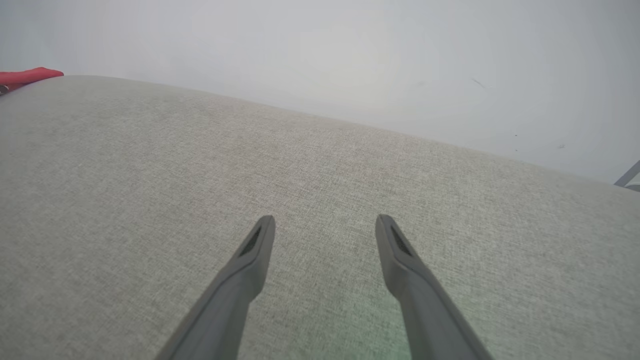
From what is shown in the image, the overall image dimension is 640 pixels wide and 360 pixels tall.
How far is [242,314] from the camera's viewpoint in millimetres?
77

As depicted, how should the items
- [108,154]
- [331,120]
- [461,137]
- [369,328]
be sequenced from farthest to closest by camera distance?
1. [461,137]
2. [331,120]
3. [108,154]
4. [369,328]

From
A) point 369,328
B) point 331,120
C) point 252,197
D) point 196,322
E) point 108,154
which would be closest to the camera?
point 196,322

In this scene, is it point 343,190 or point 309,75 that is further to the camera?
point 309,75

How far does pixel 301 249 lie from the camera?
0.153 metres

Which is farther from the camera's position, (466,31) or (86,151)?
(466,31)

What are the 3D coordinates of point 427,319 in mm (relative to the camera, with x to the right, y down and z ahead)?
(28, 36, 63)

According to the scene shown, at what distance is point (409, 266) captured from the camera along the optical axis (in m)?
0.078

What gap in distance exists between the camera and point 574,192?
0.209 m

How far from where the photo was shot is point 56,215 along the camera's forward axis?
0.171 metres

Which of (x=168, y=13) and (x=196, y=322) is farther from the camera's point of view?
(x=168, y=13)

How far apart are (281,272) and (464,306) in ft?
0.331

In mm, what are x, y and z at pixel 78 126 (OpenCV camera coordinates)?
(-265, -57, 264)

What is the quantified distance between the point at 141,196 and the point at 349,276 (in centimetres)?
16.1

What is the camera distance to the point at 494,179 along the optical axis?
21.5cm

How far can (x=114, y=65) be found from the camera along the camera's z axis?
58.1 cm

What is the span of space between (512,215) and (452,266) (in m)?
0.077

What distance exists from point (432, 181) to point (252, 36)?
38.4 centimetres

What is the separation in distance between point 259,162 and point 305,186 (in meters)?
0.050

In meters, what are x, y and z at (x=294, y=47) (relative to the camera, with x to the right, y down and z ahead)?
(-0.041, -0.216, 0.407)

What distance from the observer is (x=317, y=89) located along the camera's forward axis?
441mm

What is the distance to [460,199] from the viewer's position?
19.2cm

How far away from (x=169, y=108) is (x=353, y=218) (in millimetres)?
262
